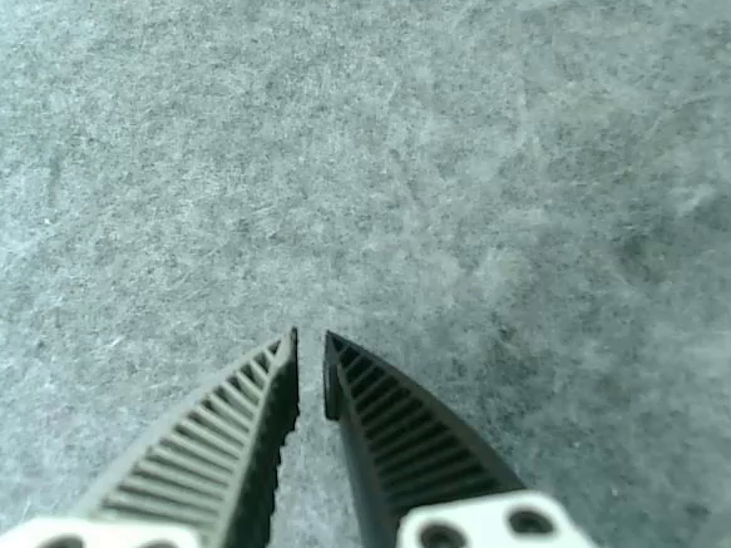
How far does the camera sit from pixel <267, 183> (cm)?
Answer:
Pixel <267, 183> sits about 16.2 cm away.
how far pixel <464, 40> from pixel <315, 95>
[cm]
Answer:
Roughly 4.6 cm in a straight line.
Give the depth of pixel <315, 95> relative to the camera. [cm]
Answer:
It's about 16.7 cm away.
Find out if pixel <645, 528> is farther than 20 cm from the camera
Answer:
no
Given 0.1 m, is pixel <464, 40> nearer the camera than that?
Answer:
no
